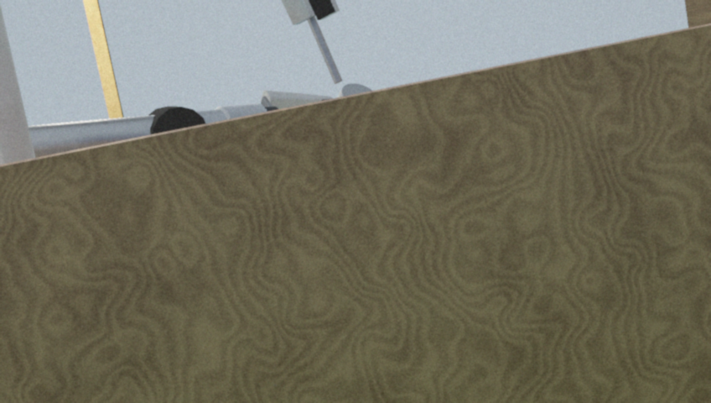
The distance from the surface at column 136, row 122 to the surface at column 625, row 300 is 84.8 centimeters.
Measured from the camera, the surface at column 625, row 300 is 91.2 centimeters away.
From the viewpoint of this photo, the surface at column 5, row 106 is 119.4 centimeters away.
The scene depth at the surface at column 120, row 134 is 155.1 centimeters.
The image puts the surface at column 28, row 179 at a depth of 82.6 centimeters.
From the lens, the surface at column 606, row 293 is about 90.9 centimeters away.
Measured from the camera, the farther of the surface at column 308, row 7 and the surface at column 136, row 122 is the surface at column 136, row 122.
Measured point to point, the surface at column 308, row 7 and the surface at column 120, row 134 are 67.0 centimeters apart.
